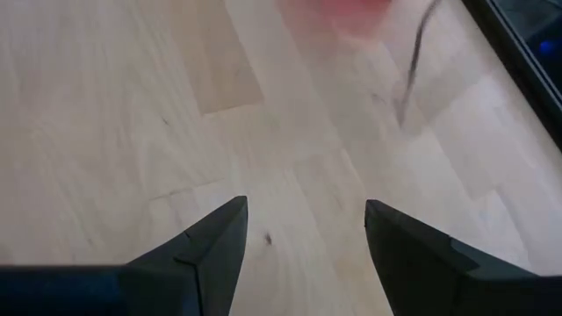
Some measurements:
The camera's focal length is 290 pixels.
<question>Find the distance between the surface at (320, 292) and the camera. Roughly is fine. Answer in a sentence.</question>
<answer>It's 17 cm away.</answer>
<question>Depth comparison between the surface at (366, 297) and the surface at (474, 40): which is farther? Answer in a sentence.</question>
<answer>The surface at (474, 40), it's more distant.</answer>
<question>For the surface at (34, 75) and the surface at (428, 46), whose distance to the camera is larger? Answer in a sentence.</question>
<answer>The surface at (428, 46) is the farther one.</answer>
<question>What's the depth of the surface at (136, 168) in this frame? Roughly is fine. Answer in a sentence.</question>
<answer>The camera is 17 cm from the surface at (136, 168).</answer>
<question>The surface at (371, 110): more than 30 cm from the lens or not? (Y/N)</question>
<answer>N.</answer>
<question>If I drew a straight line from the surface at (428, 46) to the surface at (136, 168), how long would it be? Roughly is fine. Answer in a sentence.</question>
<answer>That's roughly 30 cm.</answer>
